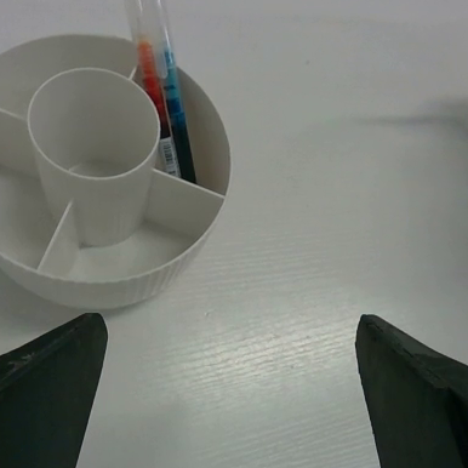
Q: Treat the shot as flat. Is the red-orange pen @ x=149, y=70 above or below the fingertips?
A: Above.
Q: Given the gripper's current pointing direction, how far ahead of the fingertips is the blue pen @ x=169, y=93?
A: 0.173 m.
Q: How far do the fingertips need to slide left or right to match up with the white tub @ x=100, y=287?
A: Left 0.068 m.
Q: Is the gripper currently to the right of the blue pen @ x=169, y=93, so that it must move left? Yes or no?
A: Yes.
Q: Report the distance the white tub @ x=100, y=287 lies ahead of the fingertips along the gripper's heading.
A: 0.062 m.
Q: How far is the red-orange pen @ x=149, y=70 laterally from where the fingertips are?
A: Left 0.049 m.
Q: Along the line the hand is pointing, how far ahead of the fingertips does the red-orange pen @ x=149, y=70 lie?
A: 0.174 m.
